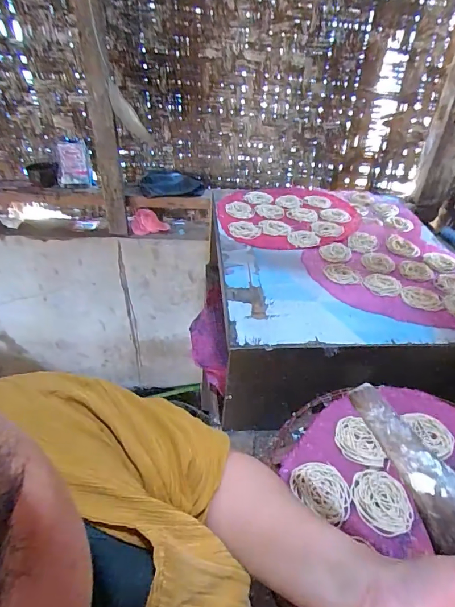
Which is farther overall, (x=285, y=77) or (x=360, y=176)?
(x=360, y=176)

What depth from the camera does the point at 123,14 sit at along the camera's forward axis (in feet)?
3.350

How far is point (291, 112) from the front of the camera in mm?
1223

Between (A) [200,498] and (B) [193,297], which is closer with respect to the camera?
(A) [200,498]

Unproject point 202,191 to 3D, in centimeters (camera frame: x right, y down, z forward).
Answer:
(-7.7, -34.7, 120.2)

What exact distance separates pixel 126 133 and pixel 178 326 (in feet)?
2.291

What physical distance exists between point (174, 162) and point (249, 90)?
32.3 centimetres

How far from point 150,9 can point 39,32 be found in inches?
11.68

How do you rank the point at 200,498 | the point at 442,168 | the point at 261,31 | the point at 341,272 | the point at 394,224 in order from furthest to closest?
the point at 442,168
the point at 261,31
the point at 394,224
the point at 341,272
the point at 200,498

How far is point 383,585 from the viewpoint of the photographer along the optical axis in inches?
9.98

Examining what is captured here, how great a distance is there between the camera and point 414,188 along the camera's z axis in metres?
1.314

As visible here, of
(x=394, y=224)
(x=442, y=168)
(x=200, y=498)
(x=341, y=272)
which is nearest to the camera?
(x=200, y=498)

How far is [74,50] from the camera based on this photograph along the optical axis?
1.032 metres

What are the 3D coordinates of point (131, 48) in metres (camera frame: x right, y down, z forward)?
(-0.263, -0.696, 1.061)

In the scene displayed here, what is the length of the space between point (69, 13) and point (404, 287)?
40.83 inches

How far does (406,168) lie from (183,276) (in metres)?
0.835

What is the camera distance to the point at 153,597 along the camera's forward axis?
206 mm

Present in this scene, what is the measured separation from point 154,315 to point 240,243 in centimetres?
72.3

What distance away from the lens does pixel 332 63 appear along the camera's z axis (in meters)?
1.132

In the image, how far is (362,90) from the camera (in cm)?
117.9

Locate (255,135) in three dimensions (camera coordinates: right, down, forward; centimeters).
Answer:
(8.9, -54.3, 125.8)

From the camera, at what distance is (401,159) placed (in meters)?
1.282

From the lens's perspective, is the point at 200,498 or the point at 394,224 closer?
the point at 200,498
